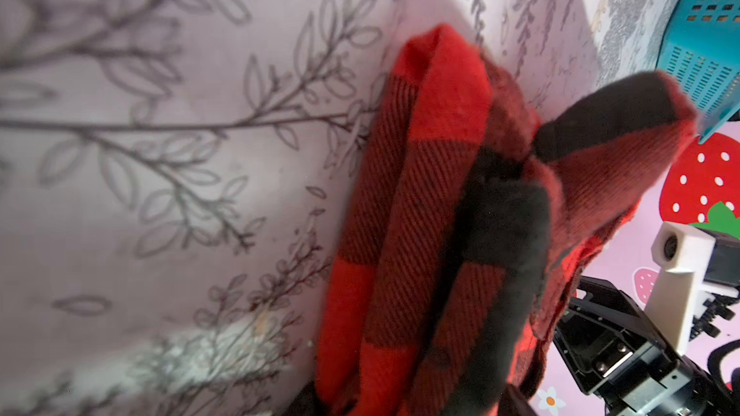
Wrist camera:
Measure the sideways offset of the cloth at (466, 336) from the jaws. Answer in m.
Right by 0.011 meters
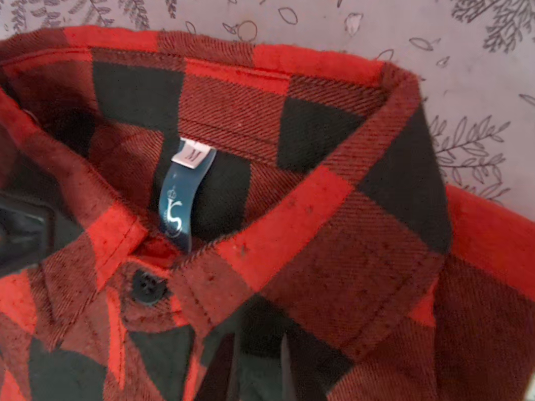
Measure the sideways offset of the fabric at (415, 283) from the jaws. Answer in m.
Right by 0.043 meters
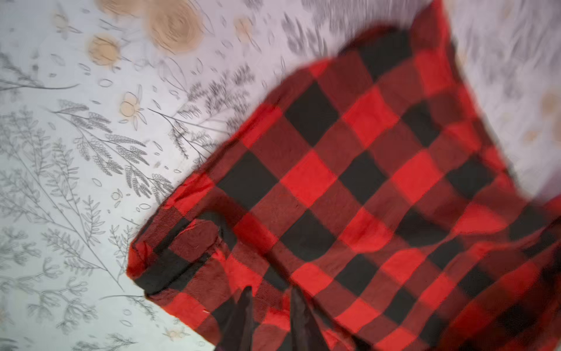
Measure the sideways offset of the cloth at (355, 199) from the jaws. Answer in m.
Right by 0.082 meters
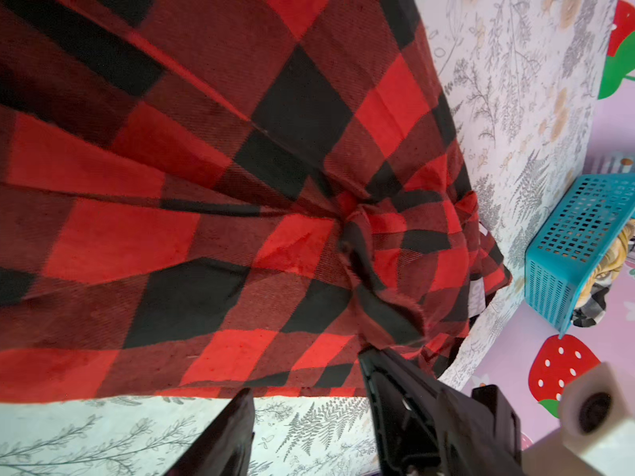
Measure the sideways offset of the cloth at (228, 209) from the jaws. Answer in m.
Left by 0.054 meters
